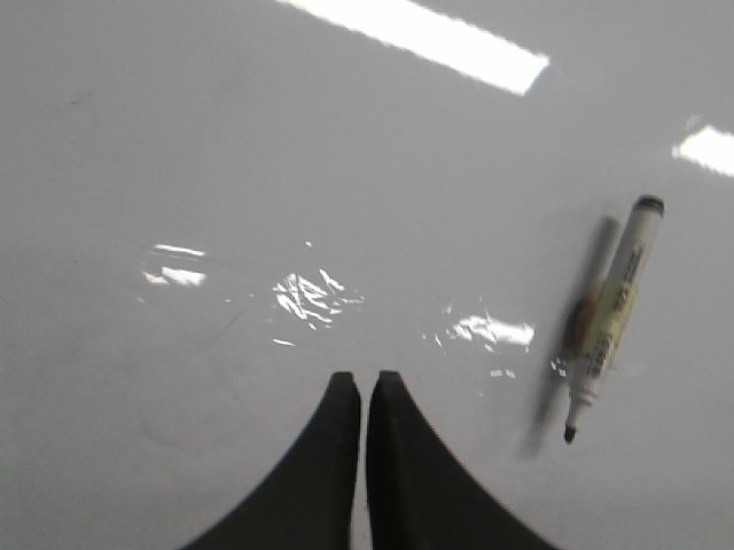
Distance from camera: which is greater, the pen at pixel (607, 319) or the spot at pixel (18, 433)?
the pen at pixel (607, 319)
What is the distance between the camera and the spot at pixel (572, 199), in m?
0.303 m
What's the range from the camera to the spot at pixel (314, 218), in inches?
9.9 in
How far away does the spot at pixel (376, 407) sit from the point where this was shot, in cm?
10.0 cm
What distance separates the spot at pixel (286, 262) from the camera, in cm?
24.6 cm
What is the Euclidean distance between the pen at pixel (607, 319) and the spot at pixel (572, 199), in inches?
2.6 in
